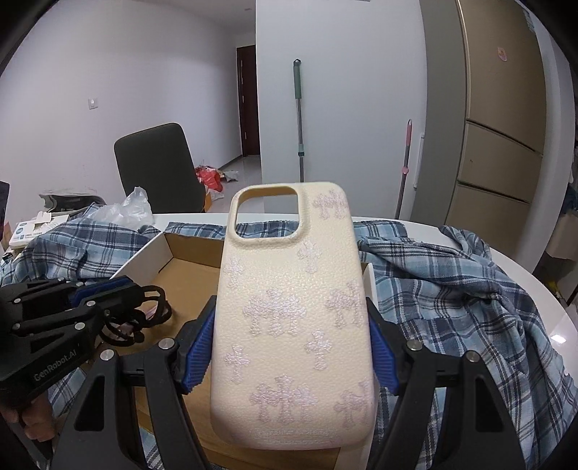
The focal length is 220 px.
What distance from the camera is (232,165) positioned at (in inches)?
134.55

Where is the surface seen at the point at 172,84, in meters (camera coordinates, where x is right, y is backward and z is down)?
(-1.278, -1.737, -1.734)

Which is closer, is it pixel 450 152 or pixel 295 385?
pixel 295 385

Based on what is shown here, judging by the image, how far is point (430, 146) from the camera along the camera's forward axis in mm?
901

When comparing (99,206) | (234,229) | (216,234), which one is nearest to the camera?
(234,229)

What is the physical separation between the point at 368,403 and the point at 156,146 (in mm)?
1041

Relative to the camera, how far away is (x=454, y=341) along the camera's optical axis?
0.150 metres

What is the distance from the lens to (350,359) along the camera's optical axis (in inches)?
3.16

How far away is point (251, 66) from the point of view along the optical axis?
2920 millimetres

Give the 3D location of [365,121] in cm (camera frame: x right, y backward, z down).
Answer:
(41.4, -102.0, -64.5)

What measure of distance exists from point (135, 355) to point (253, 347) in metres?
0.051

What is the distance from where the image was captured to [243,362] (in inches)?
3.22

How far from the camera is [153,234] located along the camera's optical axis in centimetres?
28.1

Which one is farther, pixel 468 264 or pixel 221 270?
pixel 468 264

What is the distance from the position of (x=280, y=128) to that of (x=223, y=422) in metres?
1.281

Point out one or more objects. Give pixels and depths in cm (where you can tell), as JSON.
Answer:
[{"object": "cream phone case", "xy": [293, 318], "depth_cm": 9.2}, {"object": "black hair ties", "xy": [145, 311]}, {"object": "box", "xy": [188, 286], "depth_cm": 22.2}, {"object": "white round table", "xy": [522, 278]}]

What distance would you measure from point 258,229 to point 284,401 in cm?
26.7

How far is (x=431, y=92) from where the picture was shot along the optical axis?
765 millimetres
